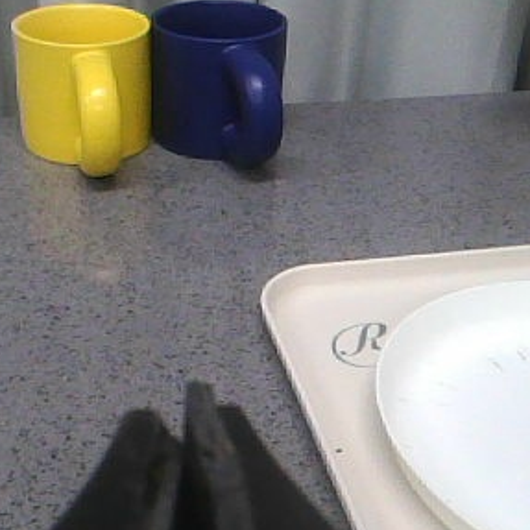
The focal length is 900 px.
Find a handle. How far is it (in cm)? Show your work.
Pixel: (100, 154)
Edge pixels: (94, 50), (101, 176)
Size in the image = √((101 − 94)² + (176 − 50)²) = 126 px
Actual size ≈ 7.5 cm
Distance = focal length × actual size / size in the image = 900 × 7.5 / 126 = 53.6 cm
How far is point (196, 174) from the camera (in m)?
0.57
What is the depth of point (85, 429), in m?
0.37
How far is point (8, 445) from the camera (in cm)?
36.3
